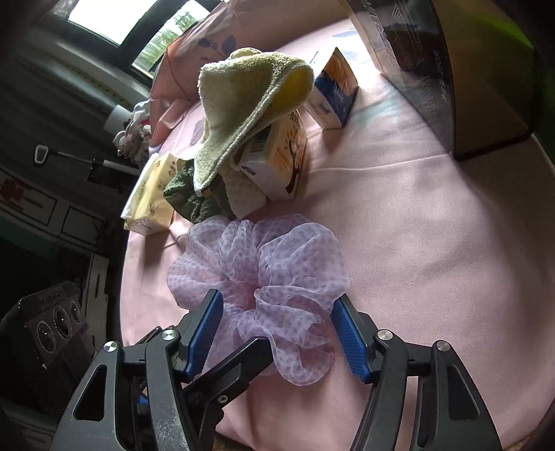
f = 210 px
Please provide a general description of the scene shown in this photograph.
A black gripper with blue finger pads reaches over a surface covered with pink fabric, where a gathered piece of sheer lilac material lies near its fingers. Behind it are a pale yellow cloth, small cartons and a yellowish pack. A large dark, shiny box stands at the upper right, and part of a window is visible at the upper left.

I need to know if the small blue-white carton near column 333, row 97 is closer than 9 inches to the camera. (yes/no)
Yes.

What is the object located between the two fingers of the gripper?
It is a gathered bundle of sheer, patterned lilac fabric.

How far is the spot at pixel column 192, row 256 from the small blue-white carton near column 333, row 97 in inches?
6.6

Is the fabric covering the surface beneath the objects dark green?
No, the fabric covering the surface is pink.

